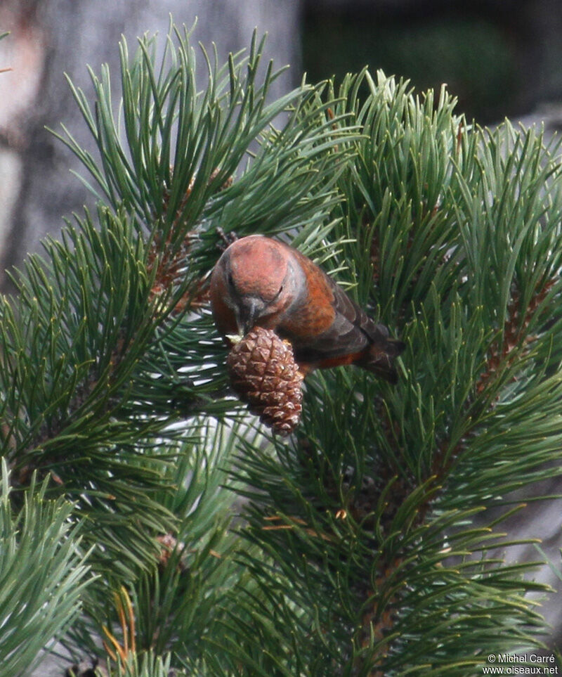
Input: how wide is the small pine cone at (267, 379), more than 5 cm?
Output: No
Input: Can you estimate how long the small pine cone at (267, 379) is?
Output: About 4.9 cm
Input: How far away from the viewer does the small pine cone at (267, 379) sit?
Output: About 55.8 cm
